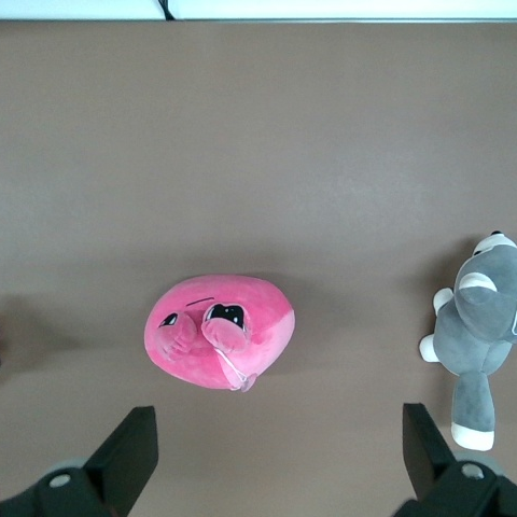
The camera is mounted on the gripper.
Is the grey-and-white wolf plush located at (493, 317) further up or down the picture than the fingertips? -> Up.
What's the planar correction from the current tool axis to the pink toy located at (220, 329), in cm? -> Left 7.7cm / down 4.2cm.
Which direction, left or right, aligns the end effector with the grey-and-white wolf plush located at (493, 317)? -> Right.
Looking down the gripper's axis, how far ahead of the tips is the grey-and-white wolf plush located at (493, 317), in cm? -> 30.6cm.
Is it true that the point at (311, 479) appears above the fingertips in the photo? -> No.
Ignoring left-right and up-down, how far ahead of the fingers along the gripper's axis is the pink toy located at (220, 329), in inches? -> 10.4in.
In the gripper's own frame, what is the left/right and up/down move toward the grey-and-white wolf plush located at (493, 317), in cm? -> Right 22.7cm / down 4.1cm.
